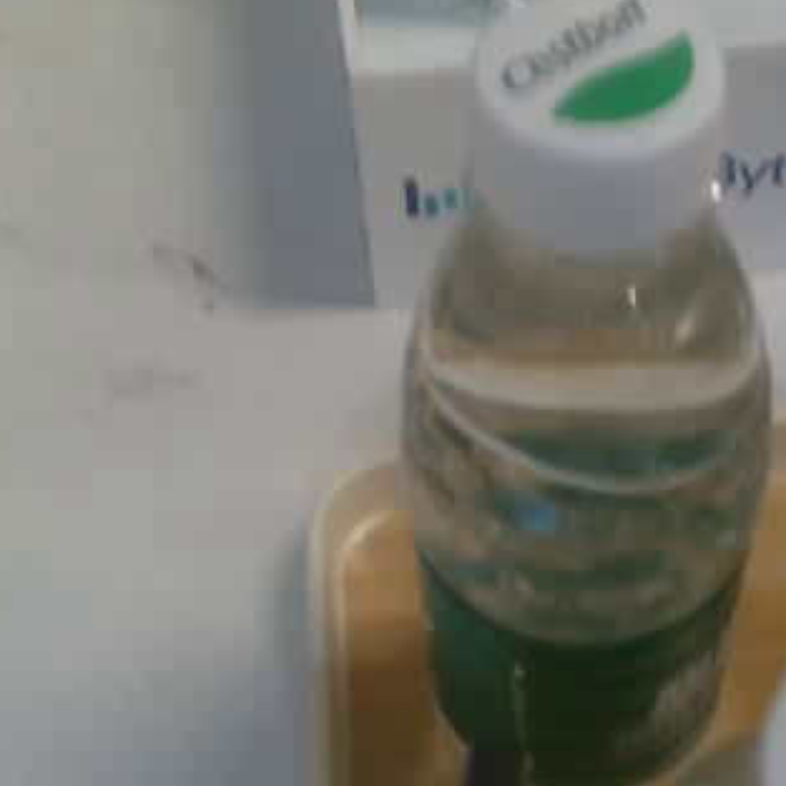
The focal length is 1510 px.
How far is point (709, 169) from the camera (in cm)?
18.9
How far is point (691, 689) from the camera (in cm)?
27.7
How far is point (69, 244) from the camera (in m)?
0.41
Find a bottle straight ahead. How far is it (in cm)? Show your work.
Location: (581, 433)
Edges: (405, 372), (769, 372)
Apparent size = 769 - 405 = 364 px
True size ~ 5.4 cm
Depth = focal length * true size / apparent size = 1510 * 5.4 / 364 = 22.4 cm
